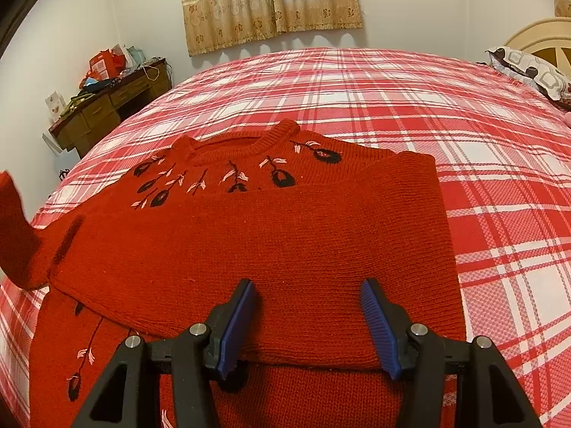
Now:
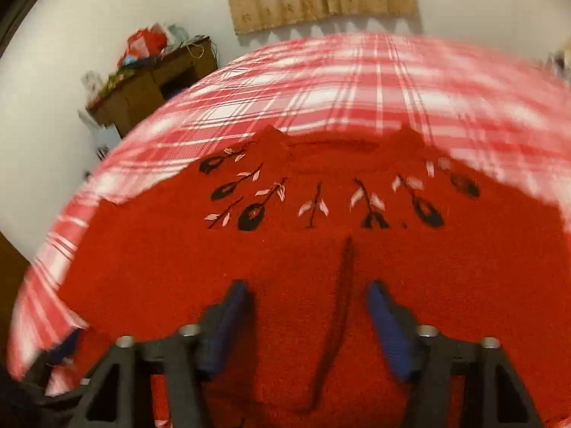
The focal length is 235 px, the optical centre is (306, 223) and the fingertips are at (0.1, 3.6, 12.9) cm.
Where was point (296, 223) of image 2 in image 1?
[185, 196]
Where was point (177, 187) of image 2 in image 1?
[116, 189]
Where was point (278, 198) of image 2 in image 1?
[178, 184]
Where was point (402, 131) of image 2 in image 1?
[281, 125]
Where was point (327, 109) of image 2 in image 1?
[234, 117]
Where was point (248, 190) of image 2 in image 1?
[162, 182]
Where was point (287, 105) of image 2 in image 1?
[207, 119]
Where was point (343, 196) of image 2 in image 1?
[218, 176]
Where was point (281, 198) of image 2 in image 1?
[180, 184]
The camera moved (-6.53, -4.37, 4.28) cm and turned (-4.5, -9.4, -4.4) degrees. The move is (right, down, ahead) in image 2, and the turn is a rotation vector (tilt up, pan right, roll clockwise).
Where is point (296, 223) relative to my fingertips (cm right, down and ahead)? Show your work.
Match in image 1: (185, 196)
Lens distortion: too large to triangulate
Depth by eye ≈ 15.1 cm
Right of the camera = (x - centre x) * depth / focal length = (296 - 306) * 15.1 / 235 = -0.6 cm
Down from the camera = (y - centre y) * depth / focal length = (223 - 223) * 15.1 / 235 = 0.0 cm
From the fingertips = (right, down, depth) - fingertips = (-0.6, 0.0, 15.1) - (0.1, 3.6, 12.9) = (-0.7, -3.6, 2.2) cm
Between the fingers? no
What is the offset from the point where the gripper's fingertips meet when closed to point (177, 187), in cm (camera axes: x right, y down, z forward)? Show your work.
Match in image 1: (116, 189)
Lens distortion: too large to triangulate
Depth by eye ≈ 21.3 cm
Right of the camera ≈ -13.3 cm
Down from the camera ≈ -3.7 cm
From the fingertips = (right, down, depth) - fingertips = (-13.3, -3.7, 21.3) - (0.1, 3.6, 12.9) = (-13.4, -7.3, 8.4) cm
Between the fingers? no
